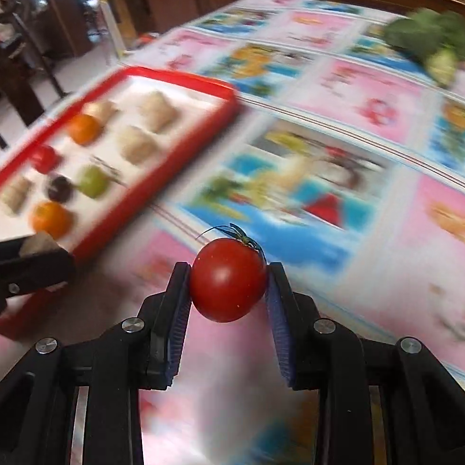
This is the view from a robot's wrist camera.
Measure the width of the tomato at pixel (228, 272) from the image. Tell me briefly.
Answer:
Somewhere near 29 mm.
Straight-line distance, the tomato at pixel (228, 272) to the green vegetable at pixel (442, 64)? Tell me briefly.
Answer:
Estimated: 329 mm.
